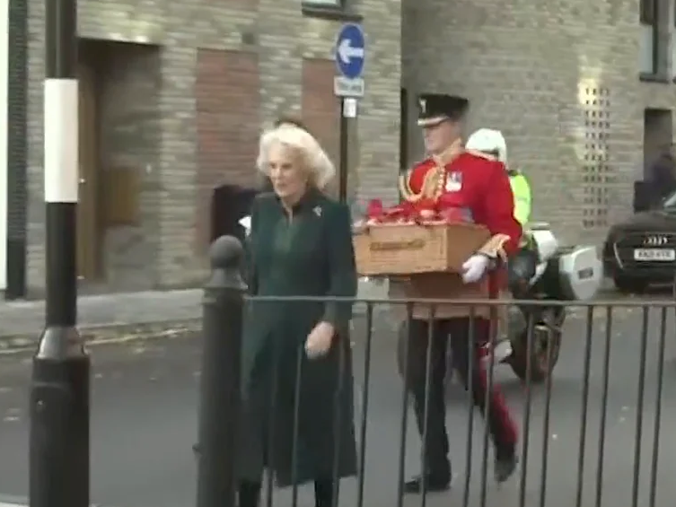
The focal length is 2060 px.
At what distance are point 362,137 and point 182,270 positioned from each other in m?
4.17

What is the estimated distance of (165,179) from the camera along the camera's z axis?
78.3ft

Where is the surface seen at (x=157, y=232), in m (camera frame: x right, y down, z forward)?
(-2.07, -0.24, 23.87)

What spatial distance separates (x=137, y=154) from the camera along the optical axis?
23928mm

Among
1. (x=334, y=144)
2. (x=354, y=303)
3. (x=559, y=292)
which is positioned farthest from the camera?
(x=334, y=144)

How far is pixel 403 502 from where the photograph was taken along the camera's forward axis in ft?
27.5

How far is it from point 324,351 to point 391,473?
2.05 m

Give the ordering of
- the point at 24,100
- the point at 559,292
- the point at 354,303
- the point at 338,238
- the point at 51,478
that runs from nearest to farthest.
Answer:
the point at 51,478 → the point at 354,303 → the point at 338,238 → the point at 559,292 → the point at 24,100

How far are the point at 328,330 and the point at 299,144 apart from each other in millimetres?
1421

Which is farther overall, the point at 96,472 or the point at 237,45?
the point at 237,45

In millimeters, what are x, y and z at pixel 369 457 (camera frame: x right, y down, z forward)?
(136, 883, 8917)

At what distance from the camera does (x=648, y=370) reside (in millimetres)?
8802

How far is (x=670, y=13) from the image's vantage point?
3594 centimetres

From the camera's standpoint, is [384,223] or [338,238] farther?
[384,223]

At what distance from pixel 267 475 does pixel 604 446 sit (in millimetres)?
1705

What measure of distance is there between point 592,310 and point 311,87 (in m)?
19.1

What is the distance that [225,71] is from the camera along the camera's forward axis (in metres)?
24.8

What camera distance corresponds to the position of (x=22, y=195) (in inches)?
876

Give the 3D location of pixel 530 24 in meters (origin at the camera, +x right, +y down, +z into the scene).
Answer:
(3.00, -3.58, 32.10)

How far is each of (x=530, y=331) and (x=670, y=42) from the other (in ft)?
97.0

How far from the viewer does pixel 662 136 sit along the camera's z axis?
3607 centimetres

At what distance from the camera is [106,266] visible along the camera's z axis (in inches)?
956

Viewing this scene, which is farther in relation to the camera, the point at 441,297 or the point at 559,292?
the point at 559,292
